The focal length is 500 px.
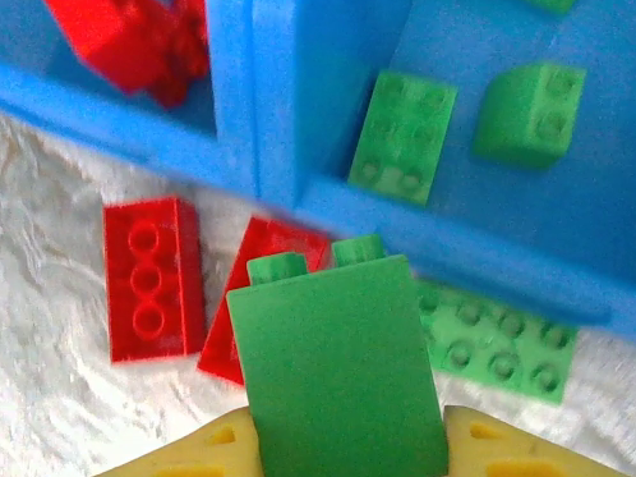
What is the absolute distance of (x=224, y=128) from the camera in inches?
5.64

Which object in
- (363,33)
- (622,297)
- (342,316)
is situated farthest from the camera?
(363,33)

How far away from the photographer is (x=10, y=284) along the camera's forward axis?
234mm

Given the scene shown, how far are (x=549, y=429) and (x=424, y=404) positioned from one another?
139 millimetres

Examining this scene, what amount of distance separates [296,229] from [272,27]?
3.67 inches

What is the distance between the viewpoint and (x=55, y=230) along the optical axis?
0.768 ft

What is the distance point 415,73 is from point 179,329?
0.146m

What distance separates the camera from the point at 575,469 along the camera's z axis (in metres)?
0.065

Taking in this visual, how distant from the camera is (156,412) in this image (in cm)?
21.5

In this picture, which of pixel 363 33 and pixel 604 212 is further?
pixel 604 212

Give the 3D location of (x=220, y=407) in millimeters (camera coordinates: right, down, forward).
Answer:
(-41, 71, 211)

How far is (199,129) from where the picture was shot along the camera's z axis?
0.225 metres

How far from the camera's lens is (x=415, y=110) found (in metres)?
0.192

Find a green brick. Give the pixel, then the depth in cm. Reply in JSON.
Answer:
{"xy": [335, 377], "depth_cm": 8.4}

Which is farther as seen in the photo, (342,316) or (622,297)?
(622,297)

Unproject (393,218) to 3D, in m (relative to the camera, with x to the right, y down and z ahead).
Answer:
(0.024, -0.006, 0.155)

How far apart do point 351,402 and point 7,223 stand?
0.715 feet

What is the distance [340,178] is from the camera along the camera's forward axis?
0.669 ft
